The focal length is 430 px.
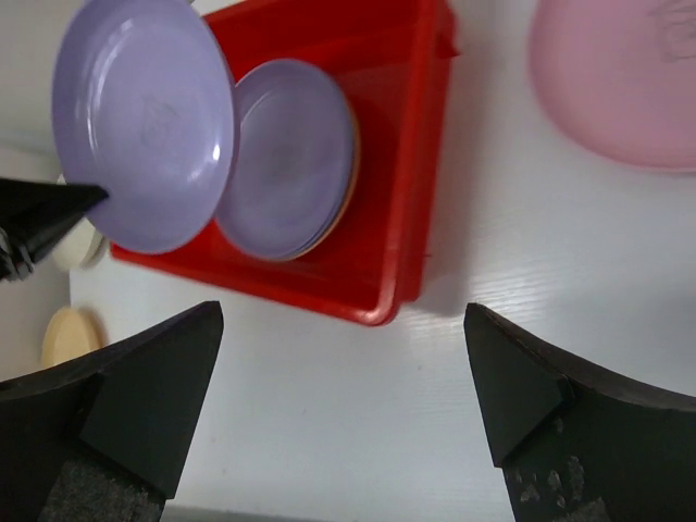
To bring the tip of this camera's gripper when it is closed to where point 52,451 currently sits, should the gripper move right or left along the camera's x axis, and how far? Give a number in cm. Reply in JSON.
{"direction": "left", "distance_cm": 4.3}

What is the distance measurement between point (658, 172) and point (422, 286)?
19.2 cm

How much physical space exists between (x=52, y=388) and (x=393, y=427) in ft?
1.149

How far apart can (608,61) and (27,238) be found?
446mm

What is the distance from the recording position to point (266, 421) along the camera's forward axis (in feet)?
1.568

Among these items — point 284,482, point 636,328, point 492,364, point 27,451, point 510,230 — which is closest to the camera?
point 27,451

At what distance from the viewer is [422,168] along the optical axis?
34.6 cm

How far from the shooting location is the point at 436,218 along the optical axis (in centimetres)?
37.6

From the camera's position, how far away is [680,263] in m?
0.273

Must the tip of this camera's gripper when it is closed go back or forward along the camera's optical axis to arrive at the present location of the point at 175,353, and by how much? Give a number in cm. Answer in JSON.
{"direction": "back", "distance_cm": 3.6}

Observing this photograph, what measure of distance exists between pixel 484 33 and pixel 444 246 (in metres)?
0.185

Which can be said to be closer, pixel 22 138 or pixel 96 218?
pixel 96 218

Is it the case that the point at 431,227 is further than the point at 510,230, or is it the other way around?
the point at 431,227

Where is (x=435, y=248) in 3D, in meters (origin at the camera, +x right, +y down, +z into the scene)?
(0.068, -0.008, 0.374)

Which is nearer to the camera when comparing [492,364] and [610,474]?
[610,474]

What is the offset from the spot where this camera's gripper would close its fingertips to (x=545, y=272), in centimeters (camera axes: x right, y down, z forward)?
(14.7, -0.8, 17.2)

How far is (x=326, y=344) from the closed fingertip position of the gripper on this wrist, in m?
0.296

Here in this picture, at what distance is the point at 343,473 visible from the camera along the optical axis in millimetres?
415

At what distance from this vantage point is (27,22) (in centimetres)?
61.9

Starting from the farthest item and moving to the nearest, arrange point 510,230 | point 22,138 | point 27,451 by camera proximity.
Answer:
point 22,138 → point 510,230 → point 27,451

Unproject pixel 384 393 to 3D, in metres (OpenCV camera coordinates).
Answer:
(0.025, 0.125, 0.394)

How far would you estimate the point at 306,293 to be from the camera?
0.361 m

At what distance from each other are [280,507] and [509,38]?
51.0 cm

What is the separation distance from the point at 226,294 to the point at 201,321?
418 mm

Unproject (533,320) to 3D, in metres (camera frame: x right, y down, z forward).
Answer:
(0.134, 0.047, 0.324)

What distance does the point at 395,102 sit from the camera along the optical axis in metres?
0.403

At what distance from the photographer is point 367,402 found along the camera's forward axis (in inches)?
15.90
